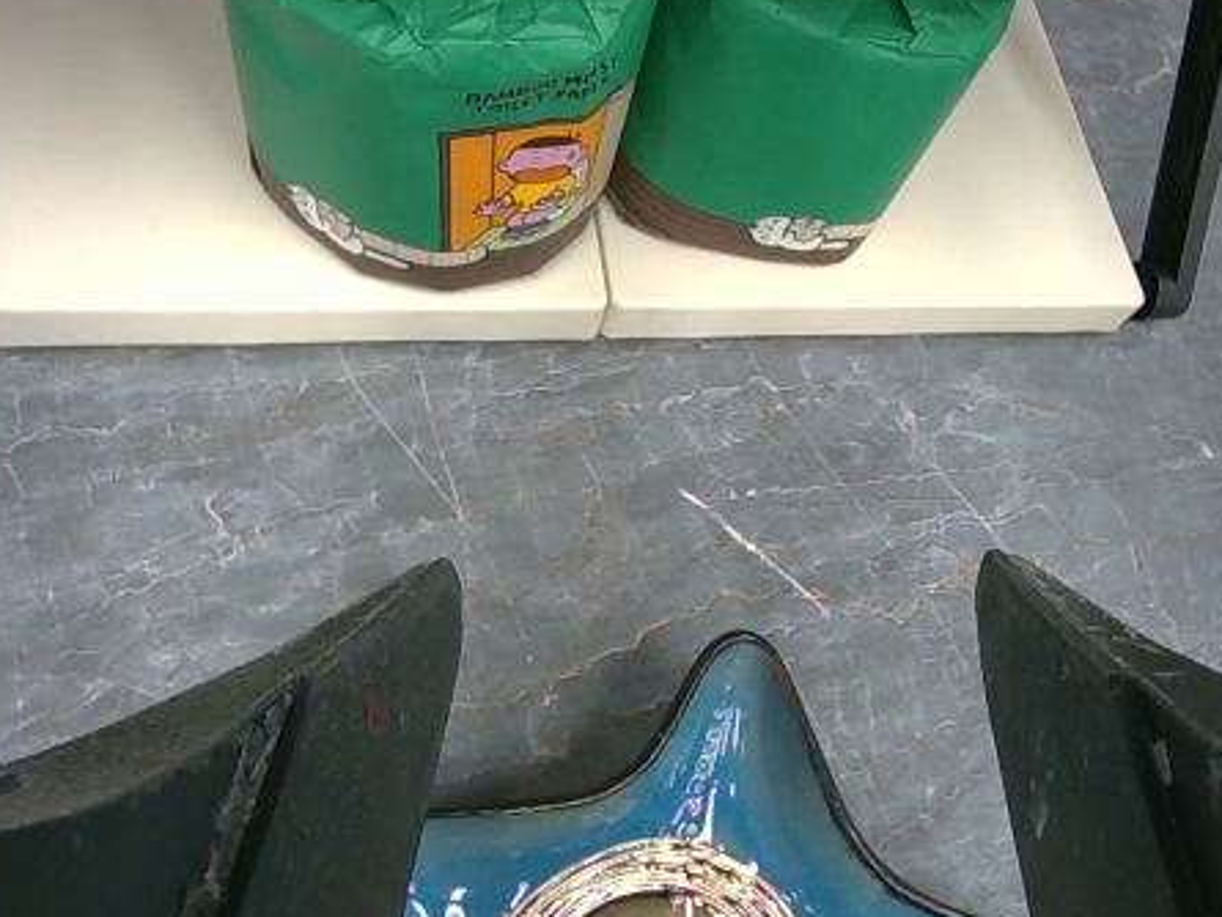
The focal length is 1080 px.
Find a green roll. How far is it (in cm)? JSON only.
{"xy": [435, 39], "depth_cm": 25.0}
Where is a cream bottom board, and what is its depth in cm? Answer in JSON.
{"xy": [998, 240], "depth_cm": 43.8}
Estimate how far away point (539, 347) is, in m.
0.39
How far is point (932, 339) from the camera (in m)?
0.44
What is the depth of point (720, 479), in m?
0.39
